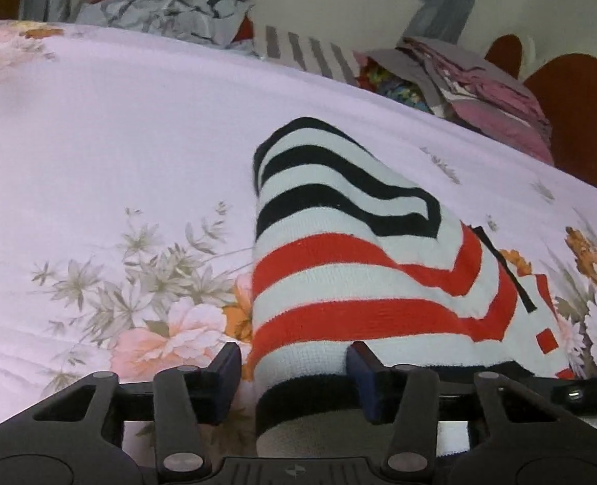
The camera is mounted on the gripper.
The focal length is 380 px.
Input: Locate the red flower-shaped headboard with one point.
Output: (573,110)
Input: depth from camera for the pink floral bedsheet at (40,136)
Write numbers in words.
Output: ten inches
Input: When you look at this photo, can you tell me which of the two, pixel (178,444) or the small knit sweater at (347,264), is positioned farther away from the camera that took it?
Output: the small knit sweater at (347,264)
